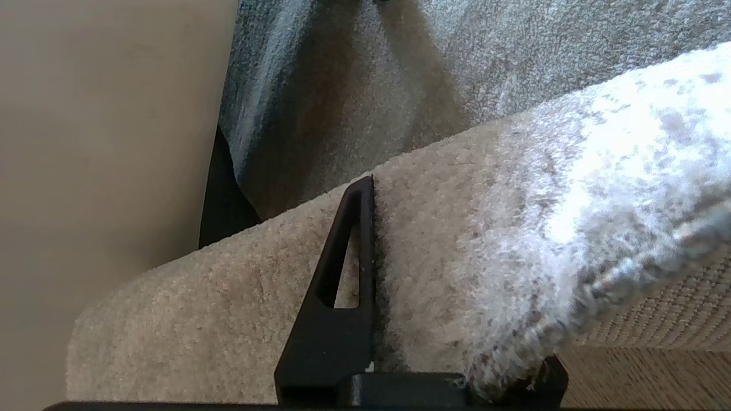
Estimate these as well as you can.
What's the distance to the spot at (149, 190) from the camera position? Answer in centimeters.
Roughly 22.2 cm.
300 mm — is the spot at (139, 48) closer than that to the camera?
Yes.
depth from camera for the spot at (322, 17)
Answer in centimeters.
Roughly 37.2 cm.
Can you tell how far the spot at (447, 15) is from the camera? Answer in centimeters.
Roughly 27.5 cm.
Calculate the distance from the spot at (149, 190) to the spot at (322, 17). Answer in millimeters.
Roughly 248 mm.
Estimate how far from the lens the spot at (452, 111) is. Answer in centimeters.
Roughly 27.7 cm.
